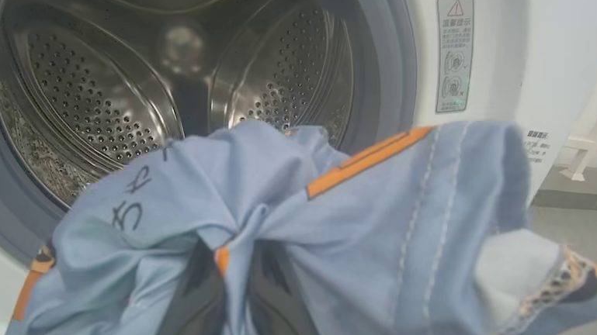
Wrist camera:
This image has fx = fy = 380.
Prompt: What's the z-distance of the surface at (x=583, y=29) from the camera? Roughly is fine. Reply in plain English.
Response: Measured from the camera, the surface at (x=583, y=29) is 11 in away.

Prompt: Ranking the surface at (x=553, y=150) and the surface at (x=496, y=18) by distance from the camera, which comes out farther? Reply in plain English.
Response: Of the surface at (x=553, y=150) and the surface at (x=496, y=18), the one sitting further away is the surface at (x=553, y=150).

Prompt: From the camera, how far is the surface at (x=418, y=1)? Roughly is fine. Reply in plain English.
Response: From the lens, the surface at (x=418, y=1) is about 10 in away.

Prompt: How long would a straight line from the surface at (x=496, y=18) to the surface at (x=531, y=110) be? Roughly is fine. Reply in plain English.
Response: Between the surface at (x=496, y=18) and the surface at (x=531, y=110), the distance is 3 in.

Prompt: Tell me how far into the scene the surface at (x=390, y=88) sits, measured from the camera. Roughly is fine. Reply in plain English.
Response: The surface at (x=390, y=88) has a depth from the camera of 11 in.

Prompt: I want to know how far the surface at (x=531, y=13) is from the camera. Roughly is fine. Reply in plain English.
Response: The distance from the camera to the surface at (x=531, y=13) is 10 in.

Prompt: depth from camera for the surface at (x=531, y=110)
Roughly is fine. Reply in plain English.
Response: From the viewpoint of this photo, the surface at (x=531, y=110) is 12 in away.

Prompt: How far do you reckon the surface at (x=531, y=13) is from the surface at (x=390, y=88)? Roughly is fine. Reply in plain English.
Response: The direct distance between the surface at (x=531, y=13) and the surface at (x=390, y=88) works out to 4 in.

